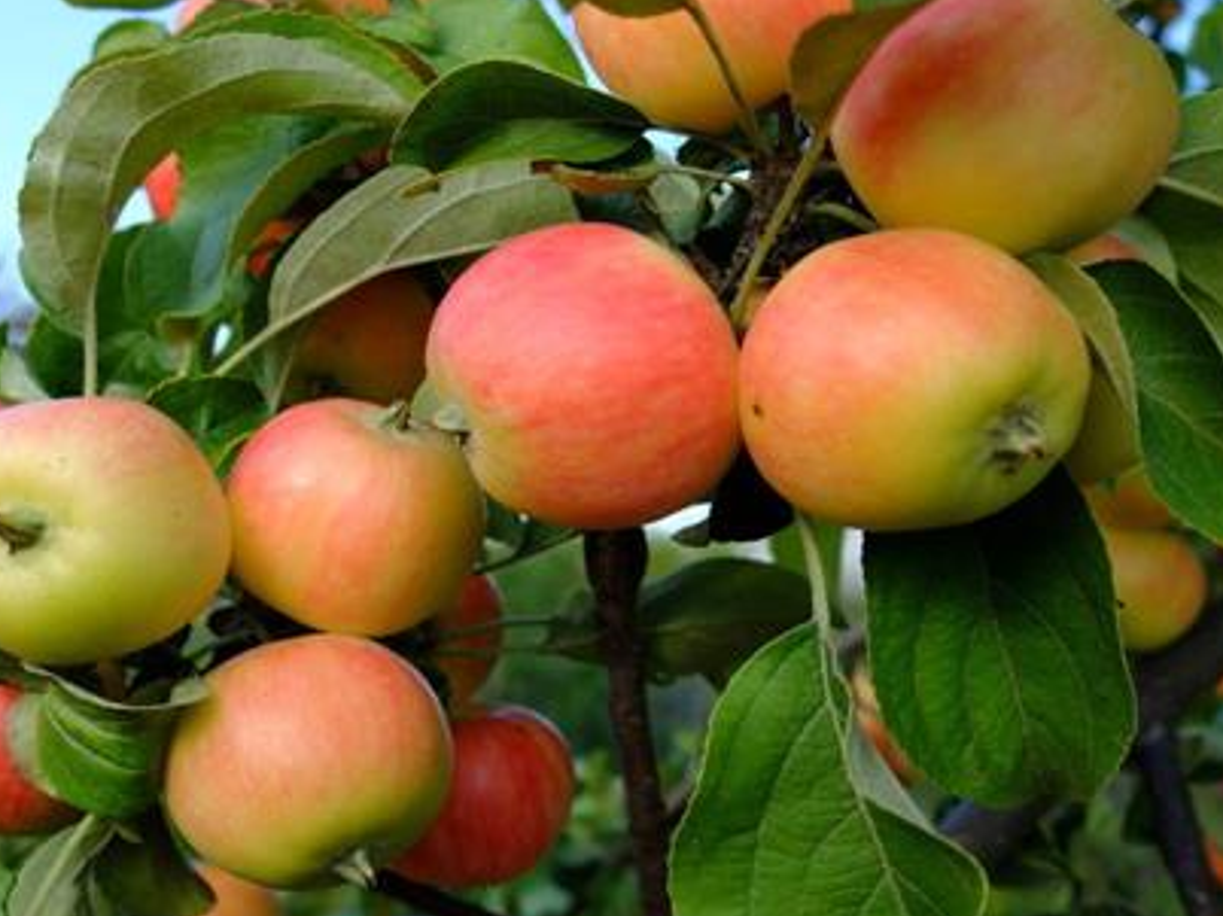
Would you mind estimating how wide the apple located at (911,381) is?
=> That'd be about 0.058 metres.
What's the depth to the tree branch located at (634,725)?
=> Estimated at 0.601 metres.
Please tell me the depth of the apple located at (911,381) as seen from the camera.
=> The apple located at (911,381) sits about 0.464 metres away.
